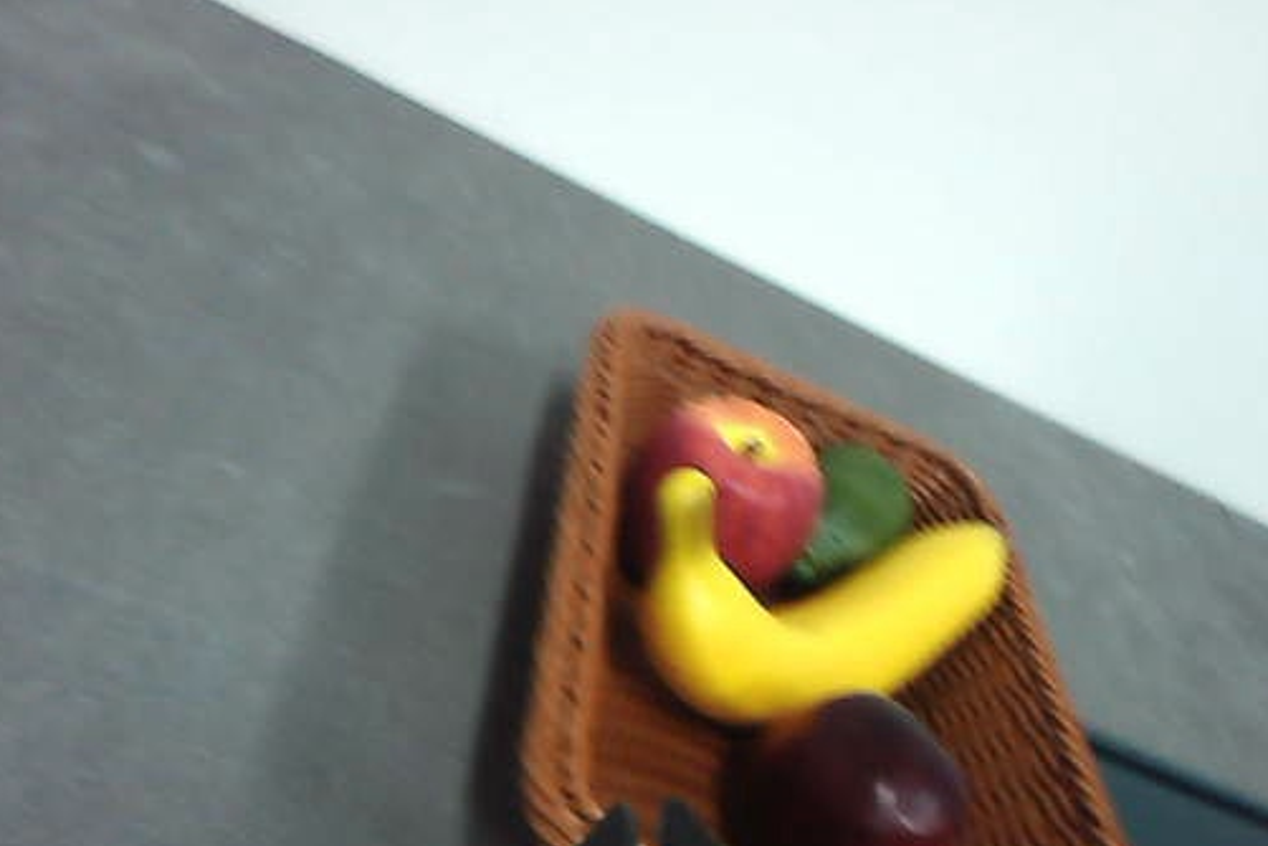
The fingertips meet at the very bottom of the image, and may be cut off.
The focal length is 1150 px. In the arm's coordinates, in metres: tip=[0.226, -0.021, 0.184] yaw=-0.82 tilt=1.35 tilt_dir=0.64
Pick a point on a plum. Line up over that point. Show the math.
Plum: at (846, 799)
Spot straight below the gripper: below the picture
Error right in the picture ≈ 0.109 m
Error up in the picture ≈ 0.140 m
Picture right, in the arm's axes = (cos(yaw), sin(yaw)) = (cos(-0.82), sin(-0.82)) = (0.682, -0.731)
Picture up, in the arm's axes = (-sin(yaw), cos(yaw)) = (0.731, 0.682)
Move = error right * picture right + error up * picture up = 0.109 * (0.682, -0.731) + 0.140 * (0.731, 0.682) = (0.177, 0.016) m
Target = tip + move = (0.226, -0.021) + (0.177, 0.016) = (0.403, -0.005) m
Distance to move = sqrt(0.177^2 + 0.016^2) = 0.178 m
Lined up before moving (within 0.02 m)? 0.178 >= 0.02, so no
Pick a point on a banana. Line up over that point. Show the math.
Banana: at (813, 637)
Spot straight below the gripper: below the picture
Error right in the picture ≈ 0.109 m
Error up in the picture ≈ 0.212 m
Picture right, in the arm's axes = (cos(yaw), sin(yaw)) = (cos(-0.82), sin(-0.82)) = (0.682, -0.731)
Picture up, in the arm's axes = (-sin(yaw), cos(yaw)) = (0.731, 0.682)
Move = error right * picture right + error up * picture up = 0.109 * (0.682, -0.731) + 0.212 * (0.731, 0.682) = (0.229, 0.065) m
Target = tip + move = (0.226, -0.021) + (0.229, 0.065) = (0.455, 0.044) m
Distance to move = sqrt(0.229^2 + 0.065^2) = 0.238 m
Lined up before moving (within 0.02 m)? 0.238 >= 0.02, so no
